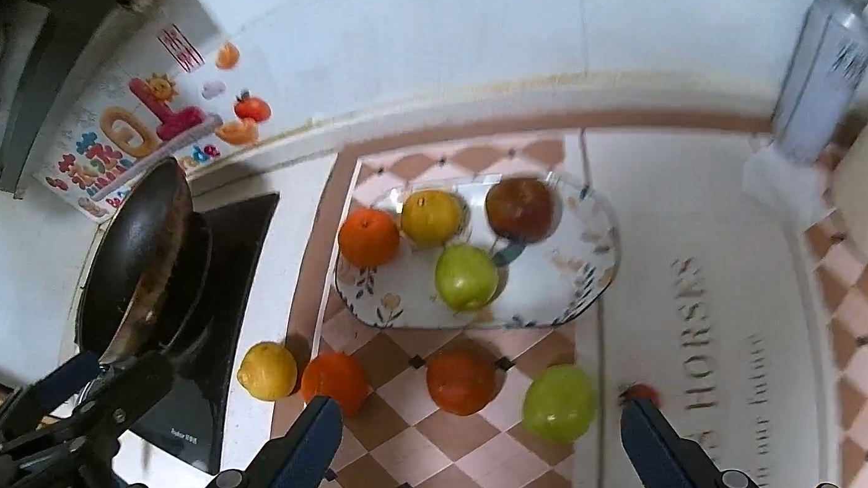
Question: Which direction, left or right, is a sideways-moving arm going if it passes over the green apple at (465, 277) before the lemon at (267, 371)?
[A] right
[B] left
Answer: B

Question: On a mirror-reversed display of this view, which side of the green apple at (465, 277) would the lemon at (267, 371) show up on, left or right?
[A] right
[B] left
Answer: A

